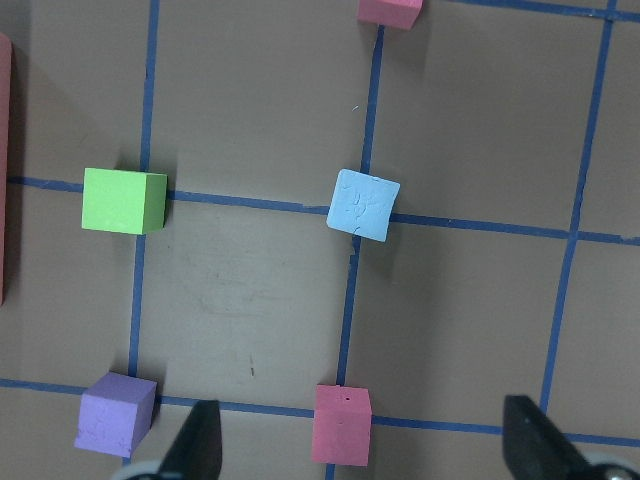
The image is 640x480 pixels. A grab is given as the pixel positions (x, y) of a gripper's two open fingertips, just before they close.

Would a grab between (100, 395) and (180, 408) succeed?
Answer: No

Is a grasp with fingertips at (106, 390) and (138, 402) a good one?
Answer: No

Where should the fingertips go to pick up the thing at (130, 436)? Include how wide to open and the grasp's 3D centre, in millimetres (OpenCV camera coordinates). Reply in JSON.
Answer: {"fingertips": [[79, 403], [158, 417]], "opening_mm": 90, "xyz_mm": [-227, 188, 517]}

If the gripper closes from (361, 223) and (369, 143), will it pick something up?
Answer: No

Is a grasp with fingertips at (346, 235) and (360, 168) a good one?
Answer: Yes

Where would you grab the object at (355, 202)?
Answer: [[322, 193], [396, 213]]

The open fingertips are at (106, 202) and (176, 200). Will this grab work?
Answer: No

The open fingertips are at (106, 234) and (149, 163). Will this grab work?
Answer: Yes

